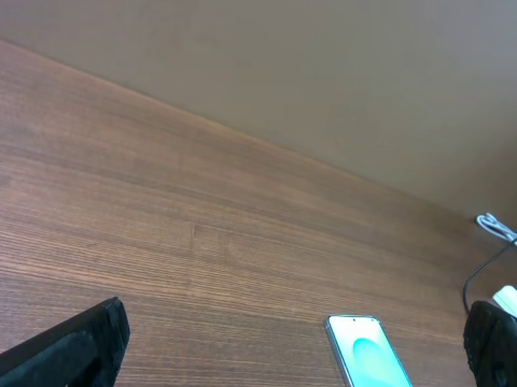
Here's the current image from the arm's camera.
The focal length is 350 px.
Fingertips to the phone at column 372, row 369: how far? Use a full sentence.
Measured from the fingertips, the phone at column 372, row 369 is 0.268 metres away.

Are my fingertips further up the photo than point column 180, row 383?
Yes.

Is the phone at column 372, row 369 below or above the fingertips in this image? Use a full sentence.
In the image, the phone at column 372, row 369 is below the fingertips.

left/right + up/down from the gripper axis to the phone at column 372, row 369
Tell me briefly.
The gripper should go 0.065 metres right and 0.214 metres down.

